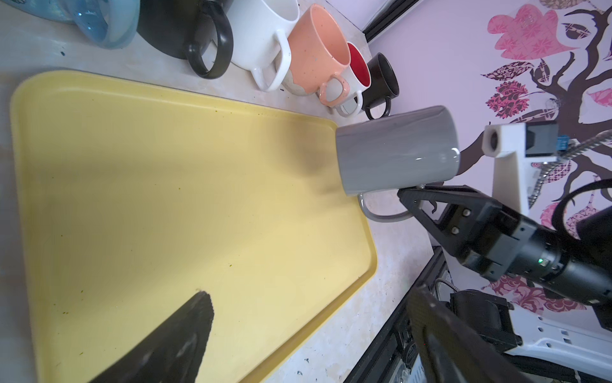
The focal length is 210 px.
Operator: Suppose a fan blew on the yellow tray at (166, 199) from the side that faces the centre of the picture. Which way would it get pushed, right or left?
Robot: left
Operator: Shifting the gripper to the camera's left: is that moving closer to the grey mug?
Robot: no
